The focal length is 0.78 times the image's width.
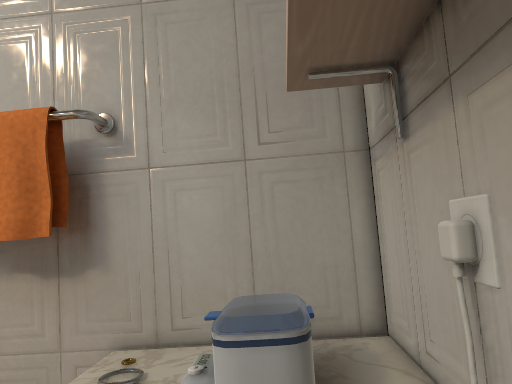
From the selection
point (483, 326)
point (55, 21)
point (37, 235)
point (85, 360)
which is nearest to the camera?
point (483, 326)

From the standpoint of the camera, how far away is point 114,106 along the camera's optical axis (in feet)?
2.798

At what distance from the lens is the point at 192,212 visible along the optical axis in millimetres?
821

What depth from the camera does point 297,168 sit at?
0.814 metres

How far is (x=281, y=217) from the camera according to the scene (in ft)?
2.647

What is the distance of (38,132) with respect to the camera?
2.487ft

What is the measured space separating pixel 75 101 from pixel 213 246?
428mm

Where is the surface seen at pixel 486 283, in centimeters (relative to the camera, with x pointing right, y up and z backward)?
(21.0, -8.3, -36.7)

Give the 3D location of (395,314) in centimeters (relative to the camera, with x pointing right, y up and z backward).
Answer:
(24.6, -21.6, -71.1)

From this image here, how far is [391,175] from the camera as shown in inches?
26.01

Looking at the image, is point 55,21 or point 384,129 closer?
point 384,129

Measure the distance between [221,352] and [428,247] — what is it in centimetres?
28.9

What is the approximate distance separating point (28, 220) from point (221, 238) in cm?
35.9

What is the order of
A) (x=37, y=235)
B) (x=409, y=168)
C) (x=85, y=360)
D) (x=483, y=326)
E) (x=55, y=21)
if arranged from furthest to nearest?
(x=55, y=21) → (x=85, y=360) → (x=37, y=235) → (x=409, y=168) → (x=483, y=326)

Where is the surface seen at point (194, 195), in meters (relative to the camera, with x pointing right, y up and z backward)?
(-0.126, -0.007, -0.823)

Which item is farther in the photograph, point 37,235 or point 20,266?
point 20,266

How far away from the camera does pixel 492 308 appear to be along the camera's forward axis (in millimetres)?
367

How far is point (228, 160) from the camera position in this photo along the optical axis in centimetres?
82.6

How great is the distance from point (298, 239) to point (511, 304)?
1.591 feet

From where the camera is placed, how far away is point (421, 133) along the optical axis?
1.669 feet

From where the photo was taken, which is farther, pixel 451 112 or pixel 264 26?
pixel 264 26

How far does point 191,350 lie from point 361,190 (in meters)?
0.448

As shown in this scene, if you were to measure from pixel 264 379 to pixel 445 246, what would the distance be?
0.244 m
